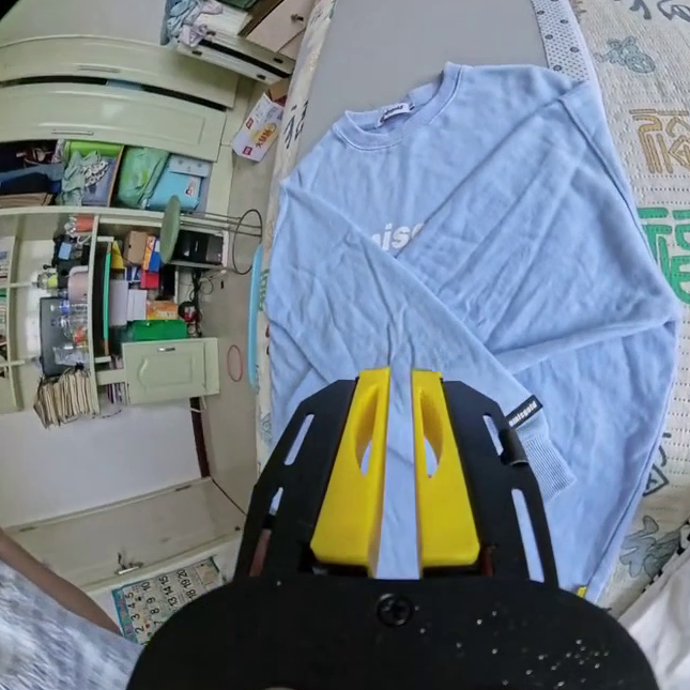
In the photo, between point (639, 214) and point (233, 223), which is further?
point (233, 223)

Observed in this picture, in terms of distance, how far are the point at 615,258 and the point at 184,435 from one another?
12.453 ft

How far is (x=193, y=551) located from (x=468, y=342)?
2970 millimetres

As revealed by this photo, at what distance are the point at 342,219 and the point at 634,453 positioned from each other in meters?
0.546

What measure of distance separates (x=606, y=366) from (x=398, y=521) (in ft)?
1.282

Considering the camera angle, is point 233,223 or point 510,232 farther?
point 233,223

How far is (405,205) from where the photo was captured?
414mm

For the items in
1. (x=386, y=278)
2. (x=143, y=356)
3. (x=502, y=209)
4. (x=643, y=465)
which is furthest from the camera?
(x=143, y=356)

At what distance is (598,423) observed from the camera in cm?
24.0

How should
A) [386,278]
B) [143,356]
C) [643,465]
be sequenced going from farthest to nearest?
[143,356], [386,278], [643,465]

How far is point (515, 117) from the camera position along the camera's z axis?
0.285 metres

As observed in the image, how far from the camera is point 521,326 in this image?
0.969 ft

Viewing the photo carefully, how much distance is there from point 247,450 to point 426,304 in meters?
2.414

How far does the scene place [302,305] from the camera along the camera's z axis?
58.4 cm

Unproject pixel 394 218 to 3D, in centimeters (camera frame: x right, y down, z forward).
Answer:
(6.8, -19.1, 43.1)

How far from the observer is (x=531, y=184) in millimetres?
280

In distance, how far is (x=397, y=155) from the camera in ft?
1.397

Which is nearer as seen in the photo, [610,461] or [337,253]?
[610,461]

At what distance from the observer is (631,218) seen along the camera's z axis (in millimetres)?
199

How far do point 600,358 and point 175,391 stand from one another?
2.857m

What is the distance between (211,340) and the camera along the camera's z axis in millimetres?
2642

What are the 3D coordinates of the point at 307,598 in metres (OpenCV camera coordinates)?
(-0.009, 0.046, 0.043)

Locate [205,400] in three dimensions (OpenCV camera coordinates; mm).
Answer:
(-1517, 559, 3074)
